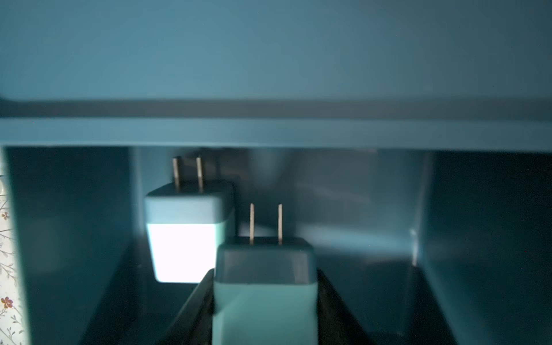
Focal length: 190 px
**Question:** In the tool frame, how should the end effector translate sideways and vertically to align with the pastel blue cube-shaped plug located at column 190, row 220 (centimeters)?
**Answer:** left by 3.8 centimeters / up by 2.6 centimeters

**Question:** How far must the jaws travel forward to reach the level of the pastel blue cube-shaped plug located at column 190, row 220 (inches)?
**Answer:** 0.4 inches

